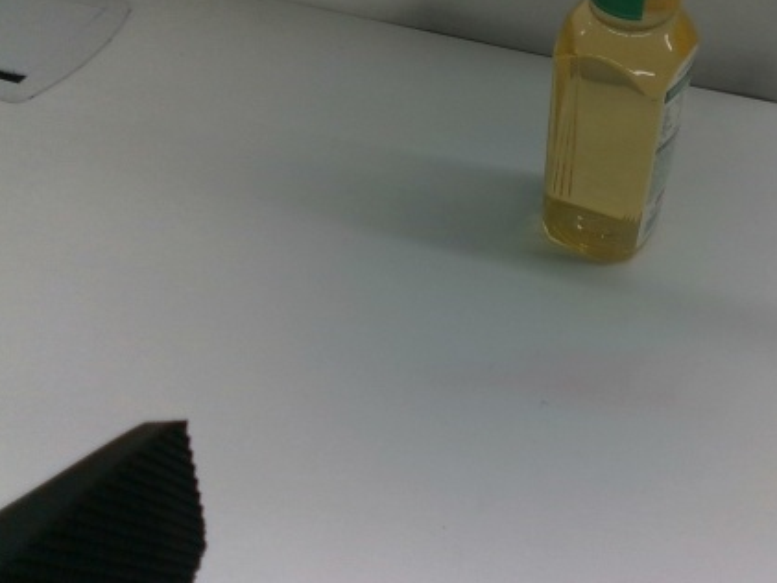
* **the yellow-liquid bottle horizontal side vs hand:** right
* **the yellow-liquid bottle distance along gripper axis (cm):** 28.5
